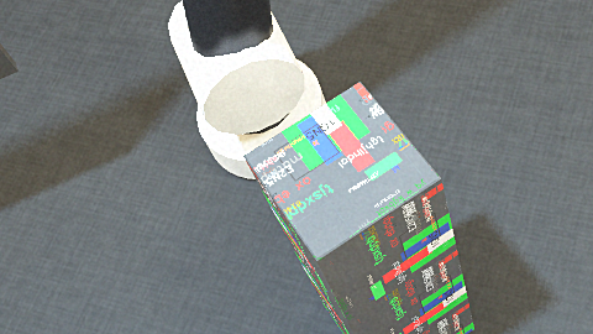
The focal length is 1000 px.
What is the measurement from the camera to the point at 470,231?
2.239ft

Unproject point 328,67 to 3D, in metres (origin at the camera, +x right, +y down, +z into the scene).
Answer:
(0.025, -0.077, 0.781)

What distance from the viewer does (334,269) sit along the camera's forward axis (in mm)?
488

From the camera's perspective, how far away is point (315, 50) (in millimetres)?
793

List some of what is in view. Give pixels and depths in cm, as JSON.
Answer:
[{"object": "box", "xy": [368, 231], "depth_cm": 48.0}]

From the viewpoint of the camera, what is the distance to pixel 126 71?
827mm

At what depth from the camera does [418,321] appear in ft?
1.928

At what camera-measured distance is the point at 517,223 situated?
0.677m

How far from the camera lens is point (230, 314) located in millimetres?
694

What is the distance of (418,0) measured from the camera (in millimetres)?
794

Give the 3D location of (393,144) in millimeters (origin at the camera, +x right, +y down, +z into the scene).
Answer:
(48, -11, 495)
